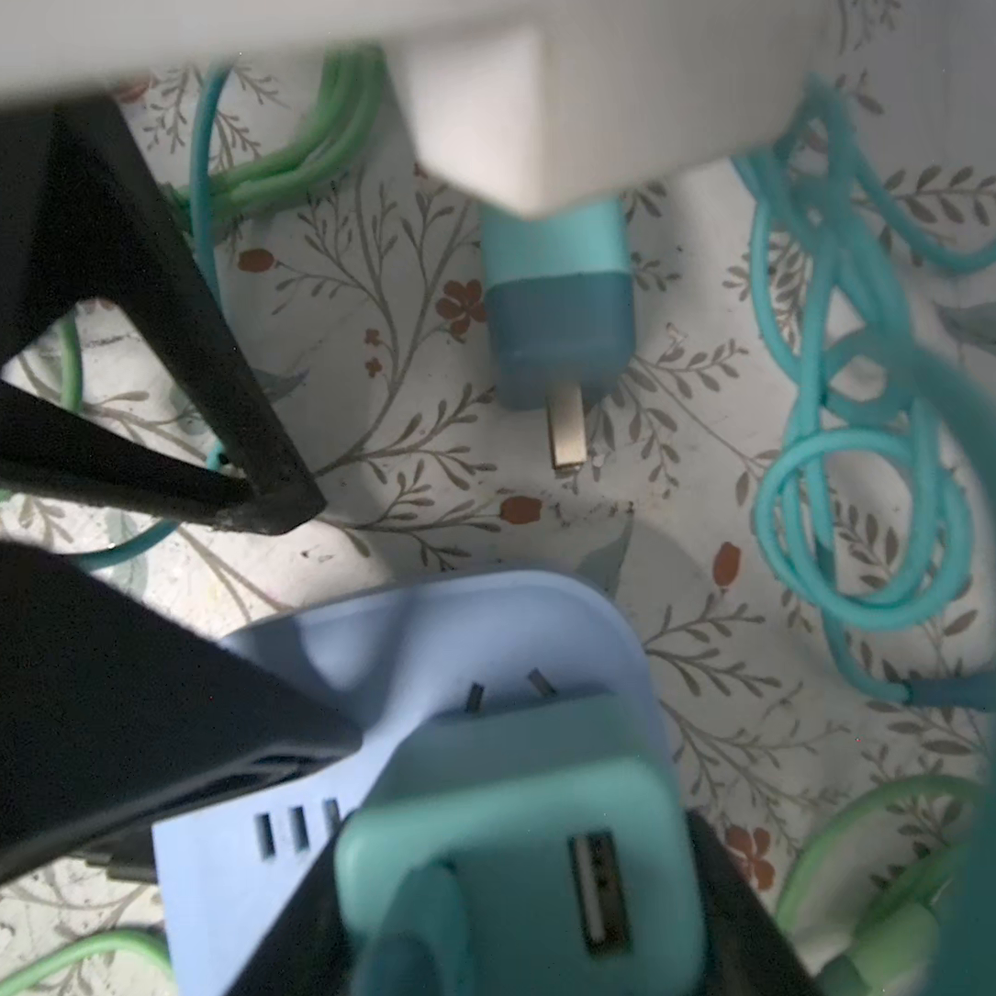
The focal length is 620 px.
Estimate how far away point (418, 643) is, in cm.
11.5
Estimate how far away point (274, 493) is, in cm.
12.6
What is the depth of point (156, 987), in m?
0.142
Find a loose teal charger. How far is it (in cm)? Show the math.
Pixel: (561, 307)
Endpoints: (489, 340), (635, 329)
Apparent span = √((635 − 489)² + (340 − 329)²) = 146 px
Actual span ≈ 2.6 cm
Distance = focal length × actual span ÷ apparent span = 620 × 2.6 ÷ 146 = 11.0 cm
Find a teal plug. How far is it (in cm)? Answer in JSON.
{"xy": [517, 872], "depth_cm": 6.8}
